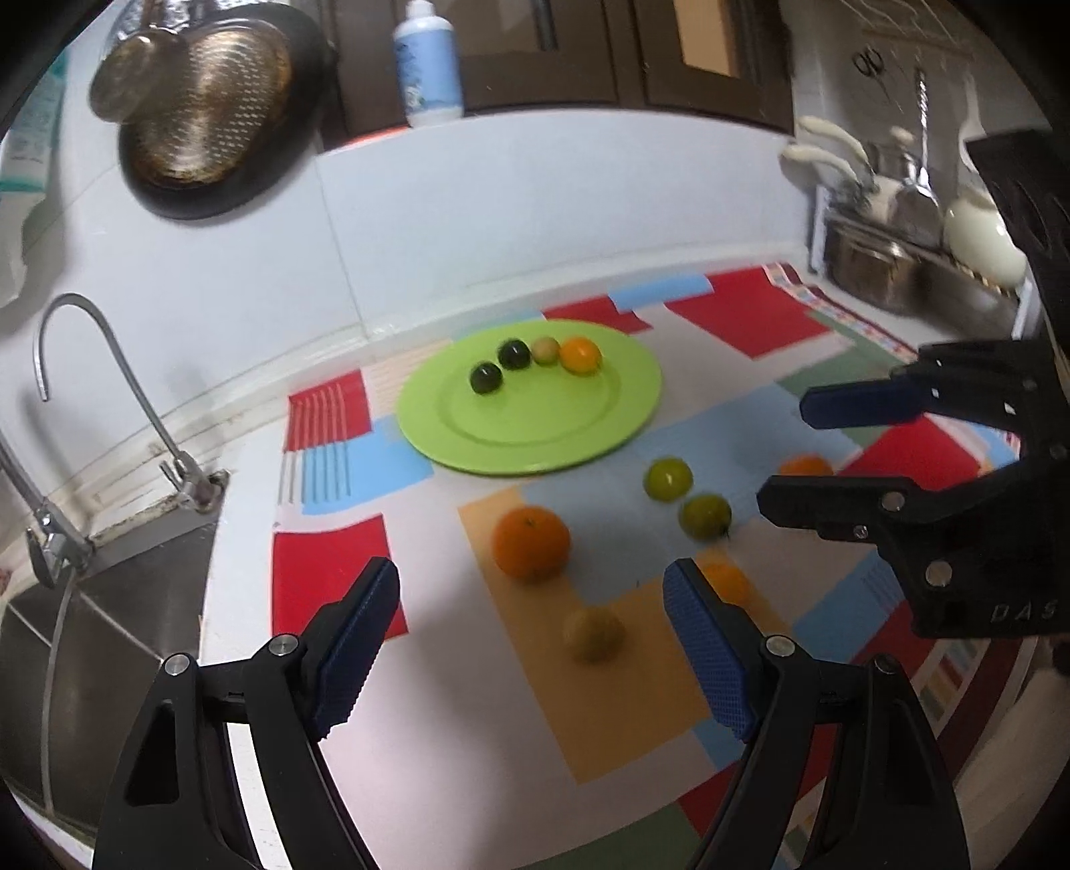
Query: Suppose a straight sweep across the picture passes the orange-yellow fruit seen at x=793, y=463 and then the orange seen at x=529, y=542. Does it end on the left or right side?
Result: left
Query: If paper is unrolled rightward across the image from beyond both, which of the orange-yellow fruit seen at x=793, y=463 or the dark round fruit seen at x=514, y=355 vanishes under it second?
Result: the orange-yellow fruit
